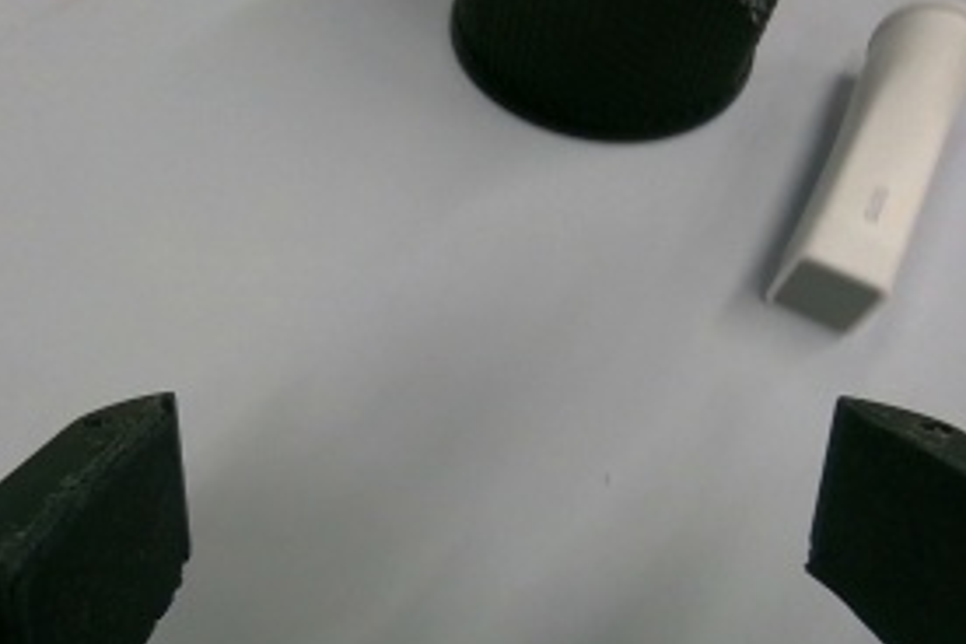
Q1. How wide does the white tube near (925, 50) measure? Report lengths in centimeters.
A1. 2.1

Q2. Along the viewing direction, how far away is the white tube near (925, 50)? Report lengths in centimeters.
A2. 18.0

